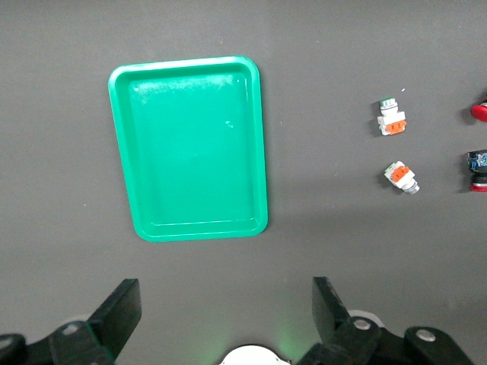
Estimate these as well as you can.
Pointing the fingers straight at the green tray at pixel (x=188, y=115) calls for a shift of 4 inches to the left and 6 inches up.
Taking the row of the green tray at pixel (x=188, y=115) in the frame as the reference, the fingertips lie below it.
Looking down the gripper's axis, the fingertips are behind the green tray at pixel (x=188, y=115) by 16 inches.
